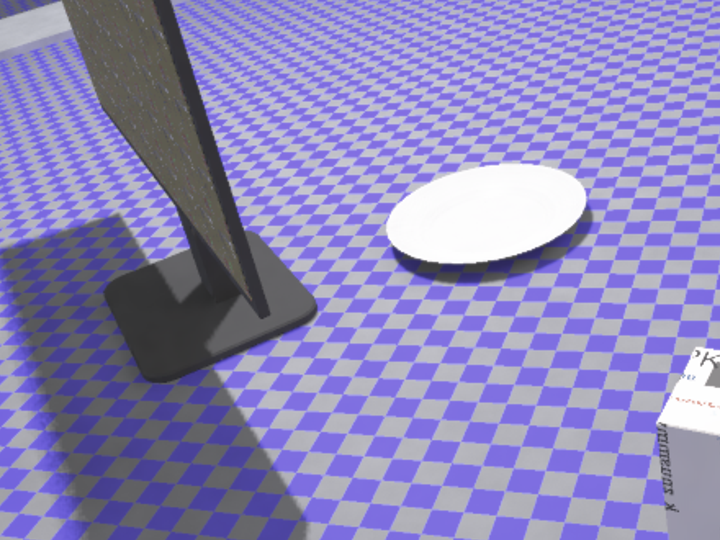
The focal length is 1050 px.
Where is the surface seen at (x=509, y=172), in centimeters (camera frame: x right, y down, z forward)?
(15.8, -10.3, 109.6)

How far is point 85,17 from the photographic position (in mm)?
991

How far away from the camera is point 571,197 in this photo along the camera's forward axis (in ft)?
3.35

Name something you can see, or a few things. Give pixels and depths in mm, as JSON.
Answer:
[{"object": "plate", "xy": [486, 213], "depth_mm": 1055}, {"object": "monitor", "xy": [162, 130], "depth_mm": 808}]

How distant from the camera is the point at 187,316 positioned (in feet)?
3.28

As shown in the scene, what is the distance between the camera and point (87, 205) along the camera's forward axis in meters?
1.31

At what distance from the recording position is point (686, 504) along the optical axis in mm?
505

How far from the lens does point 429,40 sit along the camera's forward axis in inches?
62.13

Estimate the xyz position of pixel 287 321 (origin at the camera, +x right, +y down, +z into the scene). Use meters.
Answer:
(-0.065, 0.046, 0.952)

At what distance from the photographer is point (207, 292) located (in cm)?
103.3

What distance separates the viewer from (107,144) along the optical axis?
1.49 m
